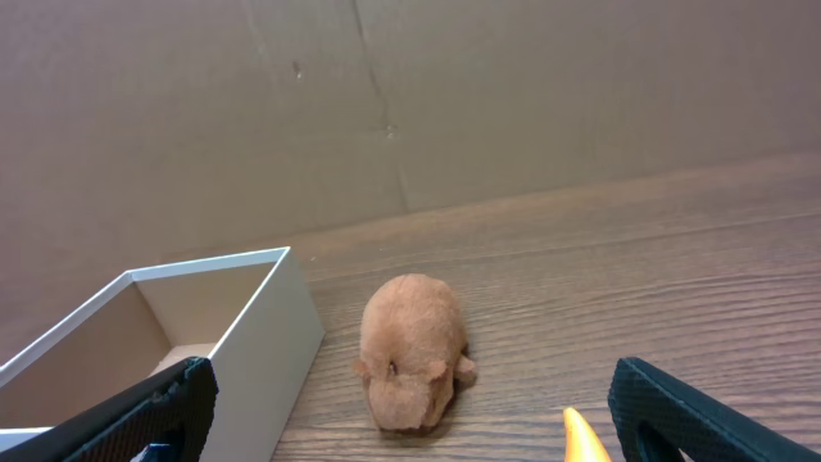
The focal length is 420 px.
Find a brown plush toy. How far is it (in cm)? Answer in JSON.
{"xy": [412, 361], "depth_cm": 27.2}
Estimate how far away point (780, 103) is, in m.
0.518
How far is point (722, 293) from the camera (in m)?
0.346
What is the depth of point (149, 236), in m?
0.711
